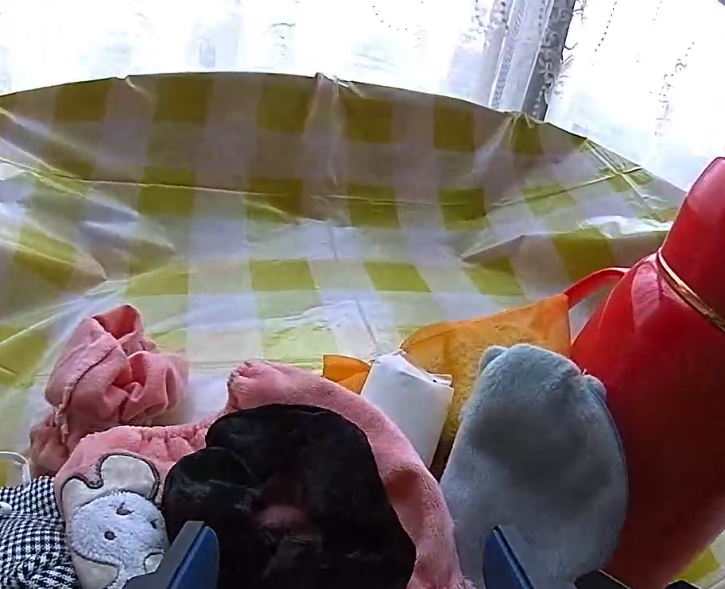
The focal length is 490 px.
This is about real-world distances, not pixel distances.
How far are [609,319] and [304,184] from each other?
391 mm

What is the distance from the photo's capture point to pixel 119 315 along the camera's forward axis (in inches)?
10.83

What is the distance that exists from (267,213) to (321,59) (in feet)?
0.749

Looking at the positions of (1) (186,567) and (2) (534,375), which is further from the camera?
(2) (534,375)

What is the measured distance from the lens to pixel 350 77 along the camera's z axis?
1.906 feet

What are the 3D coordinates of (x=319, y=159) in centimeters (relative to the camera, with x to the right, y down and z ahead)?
(-4.7, -15.2, 53.2)

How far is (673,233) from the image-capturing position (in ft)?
0.602

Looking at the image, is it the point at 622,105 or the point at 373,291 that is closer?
the point at 373,291

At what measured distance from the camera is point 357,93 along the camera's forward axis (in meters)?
0.546

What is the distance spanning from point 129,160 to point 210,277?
0.562ft

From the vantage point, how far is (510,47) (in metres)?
0.591

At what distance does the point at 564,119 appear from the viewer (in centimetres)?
71.3

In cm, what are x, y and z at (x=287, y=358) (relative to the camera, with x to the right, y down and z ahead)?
(-5.4, 4.5, 34.6)

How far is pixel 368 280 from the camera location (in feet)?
1.523

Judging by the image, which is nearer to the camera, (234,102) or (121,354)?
(121,354)

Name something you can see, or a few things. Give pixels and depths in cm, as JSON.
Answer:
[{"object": "yellow-checked tablecloth", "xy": [278, 209], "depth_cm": 51.3}, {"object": "black scrunchie", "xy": [294, 519], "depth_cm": 13.9}, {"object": "houndstooth cloth", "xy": [16, 575], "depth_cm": 10.5}]

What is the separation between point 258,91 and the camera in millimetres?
508

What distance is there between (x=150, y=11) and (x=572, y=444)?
1.962 feet
